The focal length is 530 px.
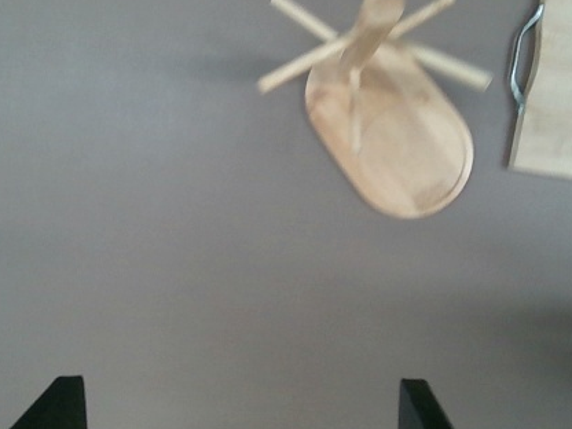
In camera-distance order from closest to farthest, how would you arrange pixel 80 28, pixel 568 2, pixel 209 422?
1. pixel 568 2
2. pixel 80 28
3. pixel 209 422

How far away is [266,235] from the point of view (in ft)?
2.055

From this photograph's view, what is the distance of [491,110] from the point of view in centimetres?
60.0

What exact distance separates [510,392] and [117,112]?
56.9cm

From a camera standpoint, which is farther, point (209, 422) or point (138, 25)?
point (209, 422)

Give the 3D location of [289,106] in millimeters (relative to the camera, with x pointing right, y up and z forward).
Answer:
(4, 123, 609)

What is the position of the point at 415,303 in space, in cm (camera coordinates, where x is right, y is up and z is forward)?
(15.2, -10.4, 62.8)

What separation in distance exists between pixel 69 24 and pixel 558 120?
0.562 m

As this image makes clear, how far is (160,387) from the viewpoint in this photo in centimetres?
65.3

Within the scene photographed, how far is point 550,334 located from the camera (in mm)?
626

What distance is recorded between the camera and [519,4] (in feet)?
1.919

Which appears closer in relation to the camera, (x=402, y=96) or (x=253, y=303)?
(x=402, y=96)

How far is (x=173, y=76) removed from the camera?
23.99 inches

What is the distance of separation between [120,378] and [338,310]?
0.282 meters

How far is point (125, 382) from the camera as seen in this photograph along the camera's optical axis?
0.654 metres

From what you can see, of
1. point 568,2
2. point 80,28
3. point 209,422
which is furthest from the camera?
point 209,422

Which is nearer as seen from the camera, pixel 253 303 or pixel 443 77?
pixel 443 77

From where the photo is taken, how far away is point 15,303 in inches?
25.47

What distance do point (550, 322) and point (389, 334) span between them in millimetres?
186

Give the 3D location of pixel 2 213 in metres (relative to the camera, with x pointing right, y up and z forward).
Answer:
(-0.344, 0.001, 0.635)

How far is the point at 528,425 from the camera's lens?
64.0 cm

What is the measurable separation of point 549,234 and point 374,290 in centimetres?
20.9

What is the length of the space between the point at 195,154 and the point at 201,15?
15.8 cm
